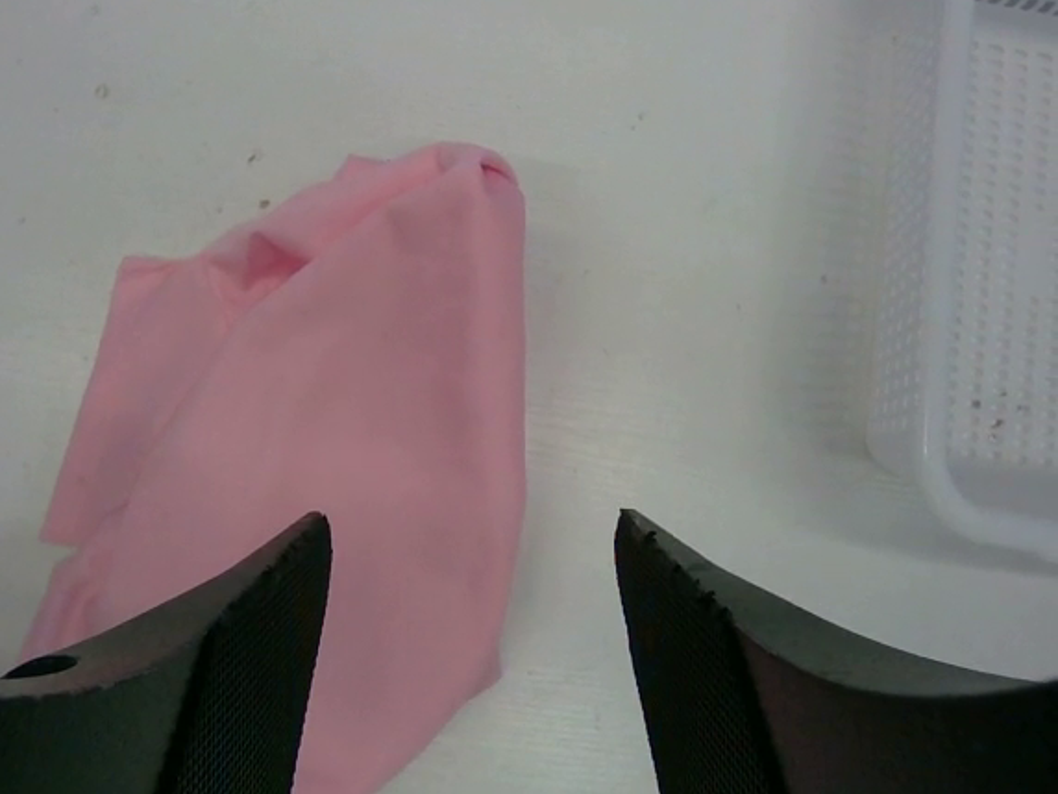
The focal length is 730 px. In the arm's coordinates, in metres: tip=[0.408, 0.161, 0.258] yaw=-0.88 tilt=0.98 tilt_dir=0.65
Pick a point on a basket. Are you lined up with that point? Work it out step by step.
Basket: pixel (966, 361)
Going straight down, the gripper lands at: (451, 503)
Gap right in the picture ≈ 0.300 m
Gap up in the picture ≈ 0.082 m
Picture right, in the arm's axes = (cos(yaw), sin(yaw)) = (cos(-0.88), sin(-0.88)) = (0.637, -0.771)
Picture up, in the arm's axes = (-sin(yaw), cos(yaw)) = (0.771, 0.637)
Move = gap right × picture right + gap up × picture up = 0.300 × (0.637, -0.771) + 0.082 × (0.771, 0.637) = (0.254, -0.179) m
Target = tip + move = (0.408, 0.161) + (0.254, -0.179) = (0.662, -0.018) m
Length of the move = √(0.254² + (-0.179)²) = 0.311 m
Lined up (within 0.02 m)? 0.311 ≥ 0.02, so no
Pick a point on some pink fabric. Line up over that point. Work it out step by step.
Pink fabric: pixel (324, 361)
Going straight down, the gripper lands at: (451, 503)
Gap right in the picture ≈ -0.060 m
Gap up in the picture ≈ 0.065 m
Picture right, in the arm's axes = (cos(yaw), sin(yaw)) = (cos(-0.88), sin(-0.88)) = (0.637, -0.771)
Picture up, in the arm's axes = (-sin(yaw), cos(yaw)) = (0.771, 0.637)
Move = gap right × picture right + gap up × picture up = -0.060 × (0.637, -0.771) + 0.065 × (0.771, 0.637) = (0.012, 0.088) m
Target = tip + move = (0.408, 0.161) + (0.012, 0.088) = (0.420, 0.249) m
Length of the move = √(0.012² + 0.088²) = 0.089 m
Lined up already (within 0.02 m)? 0.089 ≥ 0.02, so no
